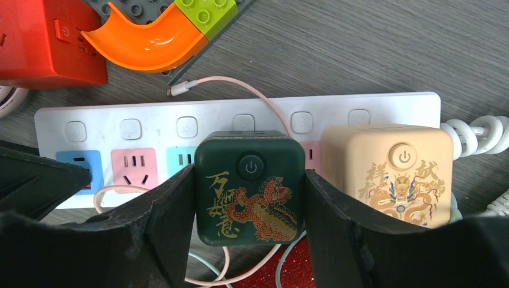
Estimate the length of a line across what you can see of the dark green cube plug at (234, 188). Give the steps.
True size: about 5.4 cm
Opposite edges: (194, 188), (303, 188)
Apparent size = 303 - 194 = 109 px
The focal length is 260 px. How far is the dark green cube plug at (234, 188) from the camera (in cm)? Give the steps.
Distance = focal length * true size / apparent size = 260 * 5.4 / 109 = 12.9 cm
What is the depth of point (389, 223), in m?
0.072
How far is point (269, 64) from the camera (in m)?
0.214
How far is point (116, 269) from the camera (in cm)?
6.3
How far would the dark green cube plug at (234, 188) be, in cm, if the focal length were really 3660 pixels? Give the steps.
Distance = focal length * true size / apparent size = 3660 * 5.4 / 109 = 181.3 cm
